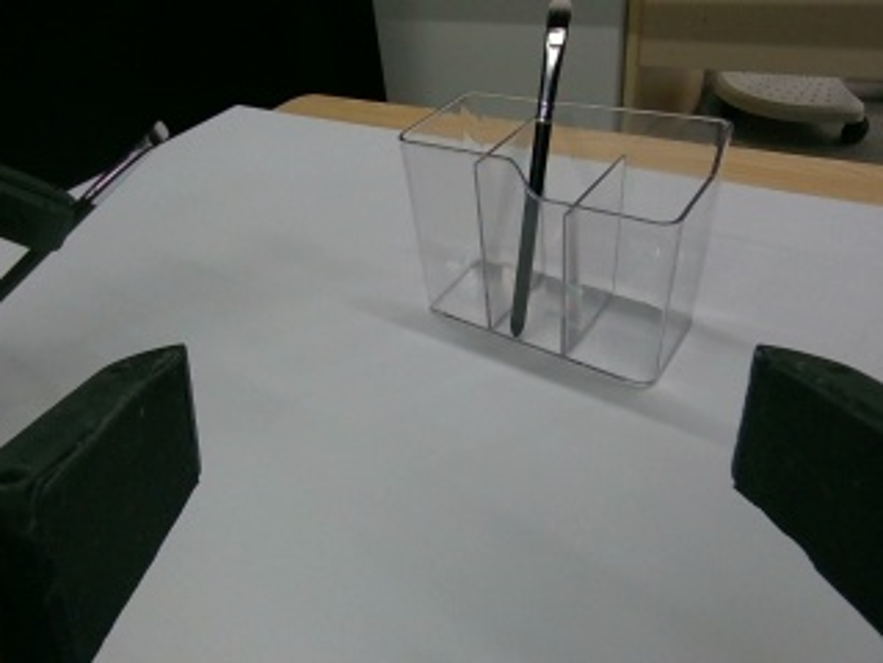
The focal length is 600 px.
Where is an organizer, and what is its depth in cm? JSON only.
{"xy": [567, 230], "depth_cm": 24.2}
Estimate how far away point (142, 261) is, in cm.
43.1
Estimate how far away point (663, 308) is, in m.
0.237
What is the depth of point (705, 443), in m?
0.241
